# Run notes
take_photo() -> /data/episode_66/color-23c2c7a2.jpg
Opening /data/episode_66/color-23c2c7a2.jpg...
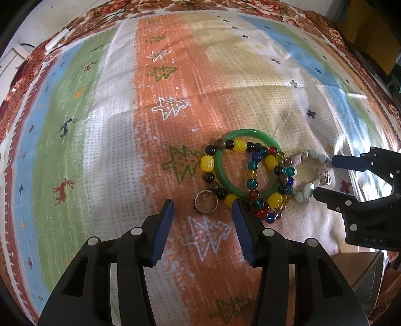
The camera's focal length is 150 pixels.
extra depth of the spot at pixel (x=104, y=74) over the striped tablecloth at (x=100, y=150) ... 0.05 m
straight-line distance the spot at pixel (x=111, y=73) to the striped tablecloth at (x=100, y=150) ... 0.15 m
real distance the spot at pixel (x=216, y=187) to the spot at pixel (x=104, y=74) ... 0.25 m
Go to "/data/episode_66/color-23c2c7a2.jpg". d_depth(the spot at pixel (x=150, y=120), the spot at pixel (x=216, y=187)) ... 0.02 m
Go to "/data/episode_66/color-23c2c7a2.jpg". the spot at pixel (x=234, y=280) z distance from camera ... 0.10 m
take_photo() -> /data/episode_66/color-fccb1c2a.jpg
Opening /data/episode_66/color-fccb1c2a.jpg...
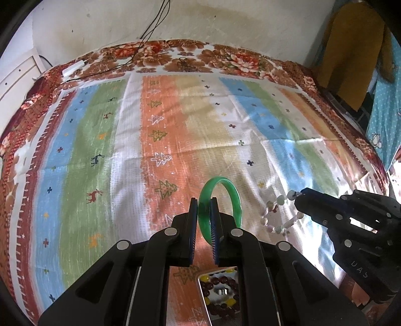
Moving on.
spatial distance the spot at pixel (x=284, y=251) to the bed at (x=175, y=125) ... 0.36 m
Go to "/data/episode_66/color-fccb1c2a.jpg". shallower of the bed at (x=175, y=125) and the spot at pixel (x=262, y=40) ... the bed at (x=175, y=125)
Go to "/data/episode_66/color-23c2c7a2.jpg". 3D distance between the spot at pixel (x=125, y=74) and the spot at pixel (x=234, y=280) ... 0.28 m
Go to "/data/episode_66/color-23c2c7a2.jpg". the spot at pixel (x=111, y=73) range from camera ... 0.18 m
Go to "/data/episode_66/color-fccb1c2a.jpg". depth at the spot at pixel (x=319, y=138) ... 0.48 m
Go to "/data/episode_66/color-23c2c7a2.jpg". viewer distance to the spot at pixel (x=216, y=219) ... 0.12 m
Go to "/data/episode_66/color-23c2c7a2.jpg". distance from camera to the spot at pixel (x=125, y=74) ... 0.18 m
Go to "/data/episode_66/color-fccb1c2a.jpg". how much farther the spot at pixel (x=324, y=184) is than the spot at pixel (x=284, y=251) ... 0.28 m
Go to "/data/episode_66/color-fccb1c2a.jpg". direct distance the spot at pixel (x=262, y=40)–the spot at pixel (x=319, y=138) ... 0.80 m
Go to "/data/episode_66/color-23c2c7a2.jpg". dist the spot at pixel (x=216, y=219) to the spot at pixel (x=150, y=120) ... 0.12 m
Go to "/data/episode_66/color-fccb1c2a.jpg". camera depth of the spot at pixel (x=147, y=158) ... 0.30 m
